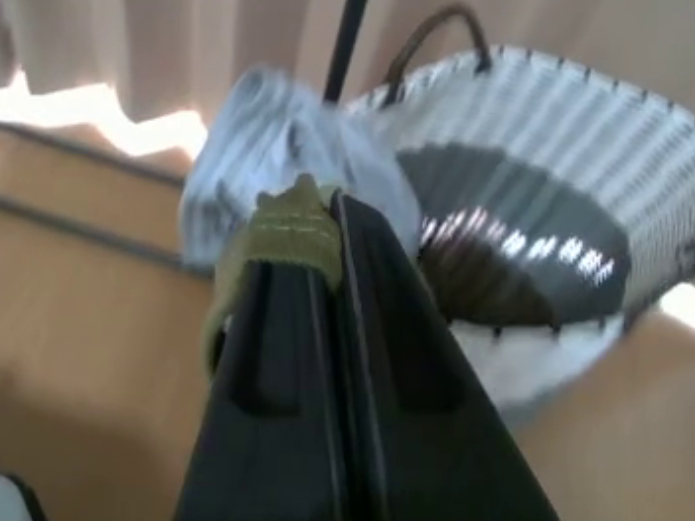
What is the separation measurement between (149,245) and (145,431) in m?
0.303

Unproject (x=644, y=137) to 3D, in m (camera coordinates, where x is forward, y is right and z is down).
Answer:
(0.782, 0.341, -0.144)

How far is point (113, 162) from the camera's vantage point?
3.538ft

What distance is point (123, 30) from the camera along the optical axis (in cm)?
96.2

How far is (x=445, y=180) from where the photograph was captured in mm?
881

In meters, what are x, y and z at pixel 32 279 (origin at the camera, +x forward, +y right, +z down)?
(0.928, -0.474, 0.029)

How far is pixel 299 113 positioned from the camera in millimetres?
517

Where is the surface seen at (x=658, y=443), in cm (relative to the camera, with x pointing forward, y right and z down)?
(105.3, 47.4, 28.0)

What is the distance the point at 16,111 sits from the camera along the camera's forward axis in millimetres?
1097

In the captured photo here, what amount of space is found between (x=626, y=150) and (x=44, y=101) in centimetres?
94.2

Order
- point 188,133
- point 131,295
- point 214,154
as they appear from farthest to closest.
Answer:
point 188,133 > point 131,295 > point 214,154

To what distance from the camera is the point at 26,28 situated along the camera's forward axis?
3.257 ft

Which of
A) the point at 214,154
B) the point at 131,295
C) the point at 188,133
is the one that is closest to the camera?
the point at 214,154

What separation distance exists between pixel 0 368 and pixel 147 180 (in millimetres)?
394

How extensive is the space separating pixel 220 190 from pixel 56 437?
49.3 cm

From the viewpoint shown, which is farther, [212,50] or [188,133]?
[188,133]

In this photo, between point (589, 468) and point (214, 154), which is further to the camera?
point (589, 468)

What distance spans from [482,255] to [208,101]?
51.4cm

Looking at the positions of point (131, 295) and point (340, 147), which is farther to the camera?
point (131, 295)

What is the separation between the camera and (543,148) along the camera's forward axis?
83.0cm

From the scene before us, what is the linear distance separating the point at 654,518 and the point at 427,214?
1.790 feet

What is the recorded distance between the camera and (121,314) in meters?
0.932

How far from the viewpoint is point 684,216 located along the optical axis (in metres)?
0.736
